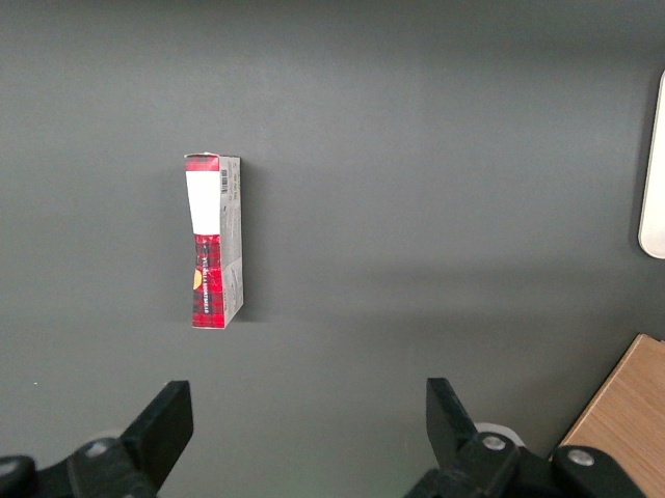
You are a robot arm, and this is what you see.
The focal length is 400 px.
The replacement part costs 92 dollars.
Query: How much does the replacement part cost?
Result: The replacement part costs 92 dollars.
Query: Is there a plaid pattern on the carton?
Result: Yes, there is.
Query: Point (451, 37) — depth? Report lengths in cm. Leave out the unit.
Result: 49.6
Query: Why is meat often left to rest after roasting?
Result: Resting helps the meat keep more of its juices when it is cut.
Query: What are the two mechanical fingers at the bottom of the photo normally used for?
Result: They are normally used for grasping and holding objects.
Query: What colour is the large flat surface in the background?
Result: Grey
